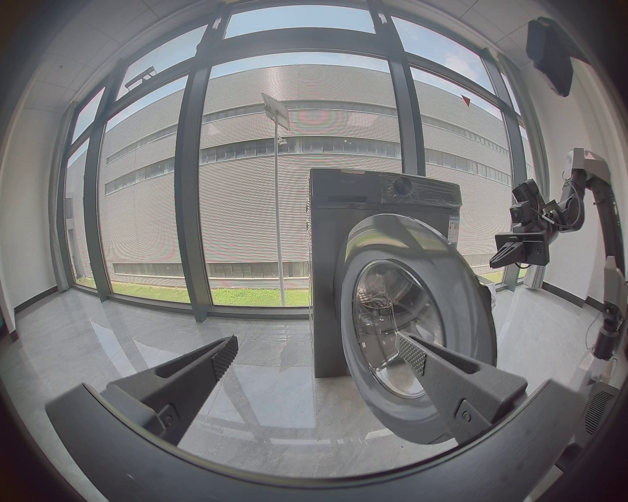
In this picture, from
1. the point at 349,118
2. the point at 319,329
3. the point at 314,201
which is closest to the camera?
the point at 314,201

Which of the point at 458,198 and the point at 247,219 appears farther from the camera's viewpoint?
the point at 247,219

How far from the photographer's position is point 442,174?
101.1 cm

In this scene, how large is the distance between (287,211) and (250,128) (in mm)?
625

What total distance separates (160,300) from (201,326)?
2.042 feet

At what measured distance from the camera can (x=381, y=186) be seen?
0.492m

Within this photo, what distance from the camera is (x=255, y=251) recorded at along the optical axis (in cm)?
111.6

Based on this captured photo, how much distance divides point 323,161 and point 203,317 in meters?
1.359

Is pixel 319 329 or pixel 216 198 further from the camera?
pixel 216 198

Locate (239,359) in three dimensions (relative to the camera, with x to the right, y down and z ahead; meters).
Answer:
(-0.385, 0.568, 0.753)

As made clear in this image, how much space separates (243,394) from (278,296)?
0.693 meters

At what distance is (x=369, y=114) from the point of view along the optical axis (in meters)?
0.931

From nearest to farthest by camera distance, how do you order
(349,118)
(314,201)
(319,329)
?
(314,201) → (319,329) → (349,118)

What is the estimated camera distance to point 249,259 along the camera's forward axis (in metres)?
1.127

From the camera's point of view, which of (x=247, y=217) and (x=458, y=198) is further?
(x=247, y=217)

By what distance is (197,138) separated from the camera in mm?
915

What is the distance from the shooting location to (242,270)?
3.757 feet

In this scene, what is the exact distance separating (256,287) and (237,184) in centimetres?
72.2

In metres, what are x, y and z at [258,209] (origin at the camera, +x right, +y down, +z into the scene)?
(-0.355, -0.268, 1.059)

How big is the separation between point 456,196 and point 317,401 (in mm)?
973

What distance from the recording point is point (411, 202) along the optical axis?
19.88 inches

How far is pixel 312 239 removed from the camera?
0.509m

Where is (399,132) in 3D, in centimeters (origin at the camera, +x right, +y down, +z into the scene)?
(59.9, -82.9, 96.3)
